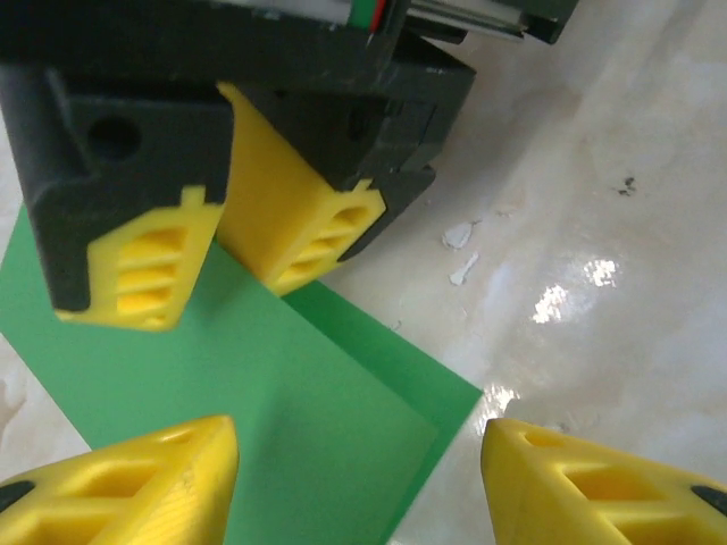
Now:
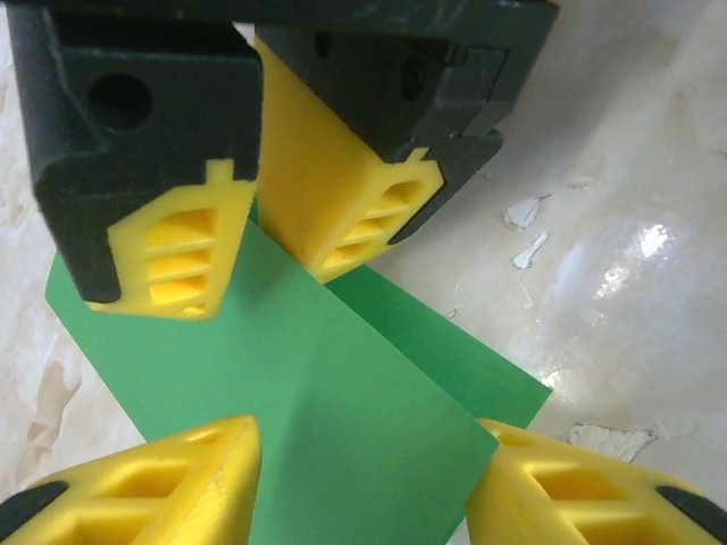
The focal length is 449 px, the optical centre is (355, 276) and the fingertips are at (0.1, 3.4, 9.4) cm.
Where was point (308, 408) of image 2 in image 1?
[265, 410]
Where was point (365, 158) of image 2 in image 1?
[318, 186]
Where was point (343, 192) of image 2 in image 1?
[298, 215]
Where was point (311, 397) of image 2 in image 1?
[268, 401]
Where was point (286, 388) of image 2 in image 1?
[245, 393]
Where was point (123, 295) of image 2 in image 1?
[92, 305]
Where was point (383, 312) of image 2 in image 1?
[335, 323]
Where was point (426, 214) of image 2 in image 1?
[371, 235]
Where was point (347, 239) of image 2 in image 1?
[300, 256]
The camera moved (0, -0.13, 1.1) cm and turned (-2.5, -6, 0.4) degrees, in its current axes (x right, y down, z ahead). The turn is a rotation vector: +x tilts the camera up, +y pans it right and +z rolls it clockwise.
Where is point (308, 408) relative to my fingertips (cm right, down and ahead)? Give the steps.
In image 1: (265, 410)
Lens distortion: small
With the camera's turn undone = (265, 410) rotated by (2.5, 6, -0.4) degrees = (315, 388)
Shift in y = 388 - 408 = -20 px
Pixels from centre = 388 - 276 = 112 px
Depth = (focal length * move down - pixels from centre * move ahead) / shift = (449 * (-0.13) - 112 * 1.1) / (-20) = (-58.37 - 123.2) / (-20) = -181.57 / (-20) = 9.1 cm
Right of the camera = (x - centre x) * depth / focal length = (308 - 355) * 9.1 / 449 = -1.0 cm
Down from the camera = (y - centre y) * depth / focal length = (408 - 276) * 9.1 / 449 = 2.7 cm
Offset = (right, down, depth) - fingertips = (-1.0, 2.7, 9.1) - (0.1, 3.4, 9.4) = (-1.1, -0.7, -0.3) cm
Between the fingers? yes
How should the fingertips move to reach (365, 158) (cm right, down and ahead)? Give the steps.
In image 1: (318, 186)
Lens distortion: small
With the camera's turn undone = (318, 186) rotated by (2.5, 6, -0.4) degrees = (364, 166)
Shift in y = 166 - 158 = 8 px, too small to triangulate
Depth by eye: about 7.6 cm
Right of the camera = (x - centre x) * depth / focal length = (365 - 355) * 7.6 / 449 = 0.2 cm
Down from the camera = (y - centre y) * depth / focal length = (158 - 276) * 7.6 / 449 = -2.0 cm
Offset = (right, down, depth) - fingertips = (0.2, -2.0, 7.6) - (0.1, 3.4, 9.4) = (0.1, -5.4, -1.8) cm
Between the fingers? no
